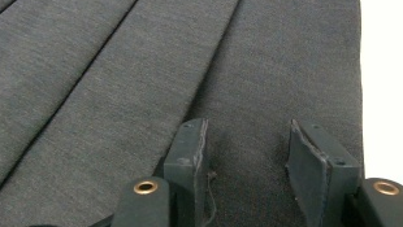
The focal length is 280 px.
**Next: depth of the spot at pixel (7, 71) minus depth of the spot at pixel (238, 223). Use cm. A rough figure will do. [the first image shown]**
My estimate is 5 cm.

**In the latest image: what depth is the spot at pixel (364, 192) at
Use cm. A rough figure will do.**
Roughly 6 cm.

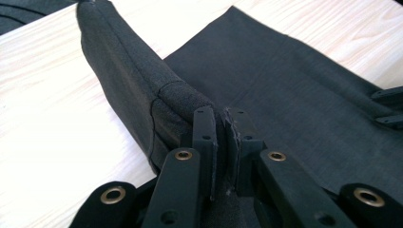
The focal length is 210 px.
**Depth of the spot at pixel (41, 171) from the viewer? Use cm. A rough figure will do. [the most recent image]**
Looks like 25 cm.

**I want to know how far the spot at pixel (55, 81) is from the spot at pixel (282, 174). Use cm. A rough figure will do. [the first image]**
Estimated: 11 cm.

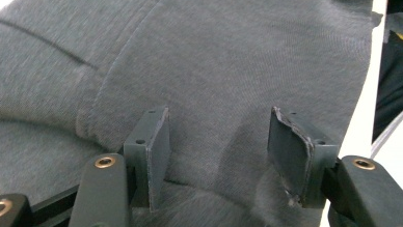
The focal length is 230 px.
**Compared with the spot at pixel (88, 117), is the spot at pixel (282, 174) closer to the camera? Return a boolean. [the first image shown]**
True

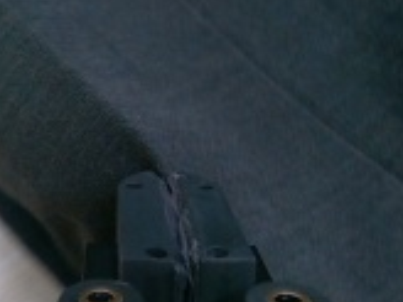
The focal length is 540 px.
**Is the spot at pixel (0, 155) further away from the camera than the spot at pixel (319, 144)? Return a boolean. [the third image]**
True

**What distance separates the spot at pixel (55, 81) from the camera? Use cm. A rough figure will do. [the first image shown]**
Depth: 13 cm.

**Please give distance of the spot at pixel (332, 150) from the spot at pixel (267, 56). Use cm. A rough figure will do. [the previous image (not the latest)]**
9 cm or so.

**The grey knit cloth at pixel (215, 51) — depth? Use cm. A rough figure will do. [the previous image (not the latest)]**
It's about 14 cm away.

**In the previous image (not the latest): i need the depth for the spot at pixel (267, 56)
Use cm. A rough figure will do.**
Approximately 14 cm.

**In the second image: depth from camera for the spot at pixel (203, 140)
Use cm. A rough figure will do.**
Roughly 8 cm from the viewpoint.

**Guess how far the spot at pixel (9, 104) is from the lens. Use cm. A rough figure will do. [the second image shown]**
Somewhere near 28 cm.

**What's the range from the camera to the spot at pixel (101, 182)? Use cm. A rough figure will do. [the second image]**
Depth: 24 cm.

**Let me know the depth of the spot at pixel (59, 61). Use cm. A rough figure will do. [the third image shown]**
The spot at pixel (59, 61) sits about 12 cm away.

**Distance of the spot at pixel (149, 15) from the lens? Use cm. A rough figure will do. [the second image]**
About 35 cm from the camera.

